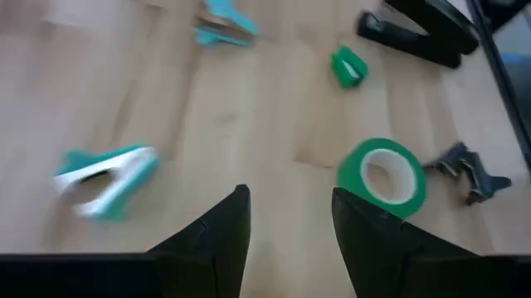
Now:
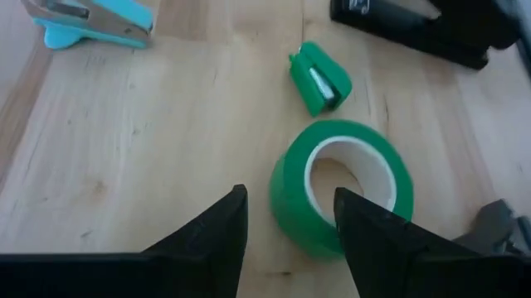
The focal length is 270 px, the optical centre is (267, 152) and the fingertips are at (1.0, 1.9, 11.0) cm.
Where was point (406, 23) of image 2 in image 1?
[407, 38]
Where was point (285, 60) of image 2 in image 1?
[328, 58]
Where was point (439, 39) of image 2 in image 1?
[428, 48]
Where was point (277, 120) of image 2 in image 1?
[323, 94]
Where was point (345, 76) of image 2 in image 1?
[365, 65]
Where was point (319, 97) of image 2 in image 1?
[349, 79]
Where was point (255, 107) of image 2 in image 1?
[310, 84]
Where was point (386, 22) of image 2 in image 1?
[394, 37]
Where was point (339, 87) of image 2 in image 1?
[361, 71]
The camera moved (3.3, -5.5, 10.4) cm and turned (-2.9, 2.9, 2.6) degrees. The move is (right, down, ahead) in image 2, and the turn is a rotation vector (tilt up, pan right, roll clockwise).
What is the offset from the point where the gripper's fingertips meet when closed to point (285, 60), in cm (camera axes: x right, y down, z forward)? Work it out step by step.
Same point in image 1: (328, 58)
Lens distortion: small
Corrected for the turn = (328, 58) rotated by (2.9, -2.9, -2.6) degrees = (310, 41)
Disparity in x = 310 - 285 = 25 px
Pixels from centre = 310 - 267 = 43 px
Depth = (focal length * move right - pixels from centre * move ahead) / disparity = (270 * 3.3 - 43 * 10.4) / 25 = (891 - 447.2) / 25 = 443.8 / 25 = 17.8 cm
Right of the camera = (x - centre x) * depth / focal length = (285 - 267) * 17.8 / 270 = 1.2 cm
Down from the camera = (y - centre y) * depth / focal length = (60 - 152) * 17.8 / 270 = -6.1 cm
Offset = (right, down, depth) - fingertips = (1.2, -6.1, 17.8) - (1.0, 1.9, 11.0) = (0.2, -8.0, 6.8) cm
Between the fingers? no
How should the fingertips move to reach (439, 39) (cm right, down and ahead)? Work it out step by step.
Same point in image 1: (428, 48)
Lens distortion: small
Corrected for the turn = (428, 48) rotated by (2.9, -2.9, -2.6) degrees = (408, 28)
Disparity in x = 408 - 439 = -31 px
Pixels from centre = 408 - 267 = 141 px
Depth = (focal length * move right - pixels from centre * move ahead) / disparity = (270 * 3.3 - 141 * 10.4) / (-31) = (891 - 1466.4) / (-31) = -575.4 / (-31) = 18.6 cm
Right of the camera ≈ 12.0 cm
Down from the camera ≈ -8.0 cm
Offset = (right, down, depth) - fingertips = (12.0, -8.0, 18.6) - (1.0, 1.9, 11.0) = (11.0, -9.9, 7.6) cm
Between the fingers? no
